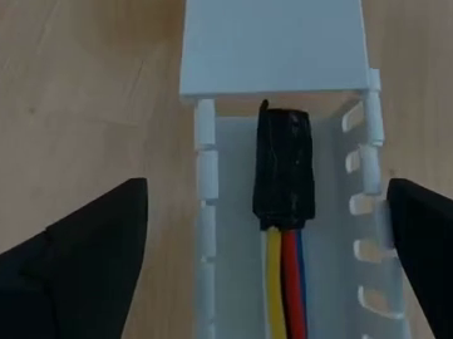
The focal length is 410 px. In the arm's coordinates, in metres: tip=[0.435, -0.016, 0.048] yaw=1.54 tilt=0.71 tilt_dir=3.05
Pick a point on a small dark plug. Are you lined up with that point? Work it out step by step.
Small dark plug: pixel (284, 168)
Where the gripper would land if lowered vertically: (264, 195)
Gap right in the image: about 0.006 m
Gap up in the image: about 0.007 m
Image right, in the arm's axes = (cos(yaw), sin(yaw)) = (cos(1.54), sin(1.54)) = (0.031, 1.000)
Image up, in the arm's axes = (-sin(yaw), cos(yaw)) = (-1.000, 0.031)
Move = gap right * image right + gap up * image up = 0.006 * (0.031, 1.000) + 0.007 * (-1.000, 0.031) = (-0.007, 0.006) m
New position = tip + move = (0.435, -0.016) + (-0.007, 0.006) = (0.428, -0.010) m
Length of the move = sqrt((-0.007)^2 + 0.006^2) = 0.009 m
Lined up (within 0.02 m)? 0.009 < 0.02, so yes
